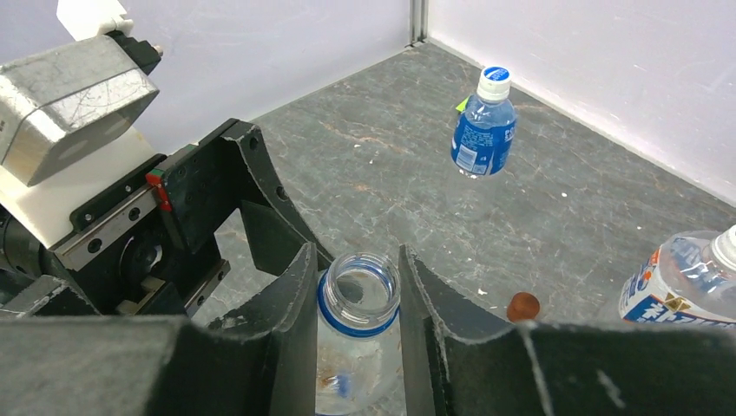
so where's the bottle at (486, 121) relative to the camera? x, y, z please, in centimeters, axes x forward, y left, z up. (38.6, -12.4, 9.0)
